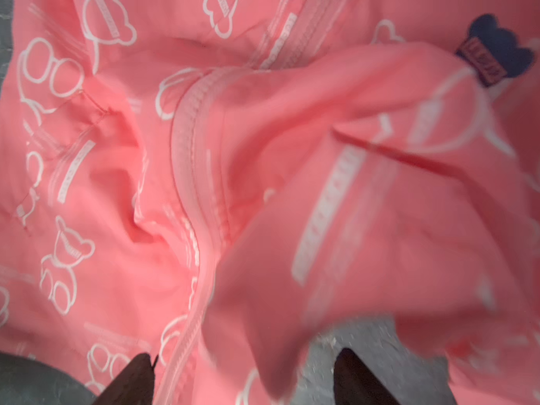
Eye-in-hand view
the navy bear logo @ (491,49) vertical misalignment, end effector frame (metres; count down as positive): -0.103
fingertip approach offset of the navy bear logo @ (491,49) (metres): 0.085
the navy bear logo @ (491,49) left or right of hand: right
